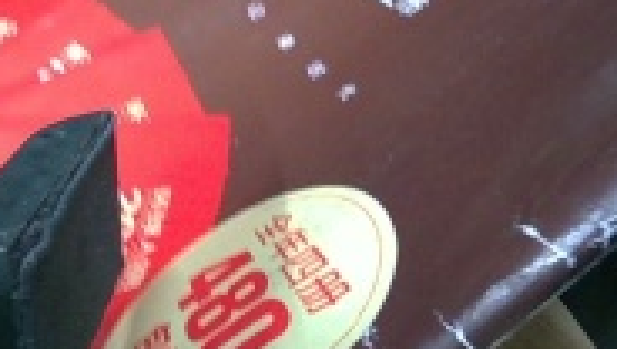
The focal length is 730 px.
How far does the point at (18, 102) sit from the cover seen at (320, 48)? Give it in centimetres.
7.2 cm
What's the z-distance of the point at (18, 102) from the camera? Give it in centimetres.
15.6 cm
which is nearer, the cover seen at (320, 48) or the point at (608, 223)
the point at (608, 223)
